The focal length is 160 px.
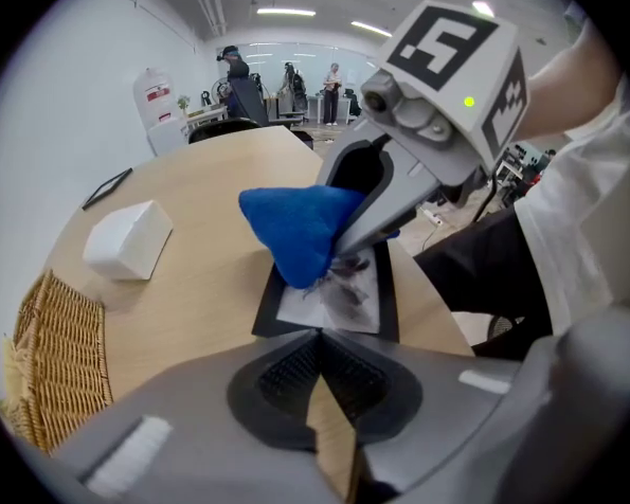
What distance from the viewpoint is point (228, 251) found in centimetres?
16.3

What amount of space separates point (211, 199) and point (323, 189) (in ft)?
0.66

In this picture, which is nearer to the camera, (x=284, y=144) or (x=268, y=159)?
(x=268, y=159)

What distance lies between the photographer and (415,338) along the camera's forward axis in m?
0.11

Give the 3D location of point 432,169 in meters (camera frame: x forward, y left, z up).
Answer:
(0.077, -0.071, 0.050)

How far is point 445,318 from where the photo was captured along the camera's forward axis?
12.4 cm

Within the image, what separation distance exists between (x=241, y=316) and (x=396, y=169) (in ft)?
0.54

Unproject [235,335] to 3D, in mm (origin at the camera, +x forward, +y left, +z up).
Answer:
(113, 65, -68)

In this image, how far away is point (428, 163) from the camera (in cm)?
7.9

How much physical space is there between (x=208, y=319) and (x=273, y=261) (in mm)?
83

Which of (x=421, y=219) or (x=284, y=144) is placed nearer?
(x=284, y=144)

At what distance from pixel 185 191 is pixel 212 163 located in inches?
4.63

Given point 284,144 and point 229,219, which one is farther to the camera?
point 284,144

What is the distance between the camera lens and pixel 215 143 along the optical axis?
41.0 centimetres

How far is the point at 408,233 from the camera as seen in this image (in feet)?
4.10

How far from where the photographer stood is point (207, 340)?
0.11 meters

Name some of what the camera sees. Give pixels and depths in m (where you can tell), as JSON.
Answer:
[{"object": "blue cloth", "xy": [295, 229], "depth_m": 0.110}, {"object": "wicker basket", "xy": [52, 356]}, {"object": "white box", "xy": [129, 239]}]

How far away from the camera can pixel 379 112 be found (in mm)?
87
